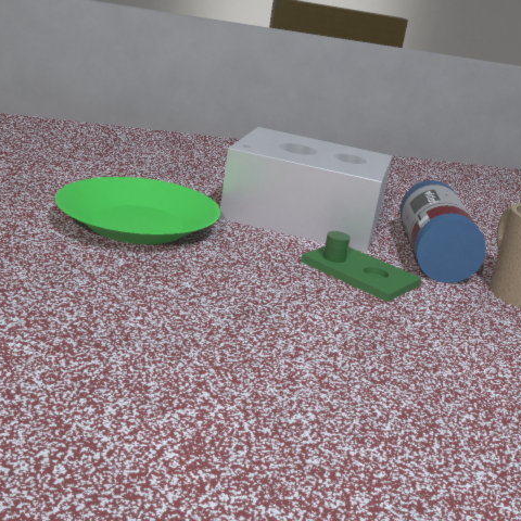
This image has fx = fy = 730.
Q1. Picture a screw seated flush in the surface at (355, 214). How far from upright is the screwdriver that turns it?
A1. 90°

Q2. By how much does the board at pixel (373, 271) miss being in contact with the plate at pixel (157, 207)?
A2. 84mm

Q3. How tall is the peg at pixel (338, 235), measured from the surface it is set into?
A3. 22mm

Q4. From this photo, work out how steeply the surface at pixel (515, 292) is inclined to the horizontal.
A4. 89°

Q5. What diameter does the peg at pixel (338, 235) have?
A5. 21mm

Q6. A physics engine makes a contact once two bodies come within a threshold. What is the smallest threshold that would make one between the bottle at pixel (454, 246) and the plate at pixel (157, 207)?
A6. 183mm

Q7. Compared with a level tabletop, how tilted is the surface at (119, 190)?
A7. 33°

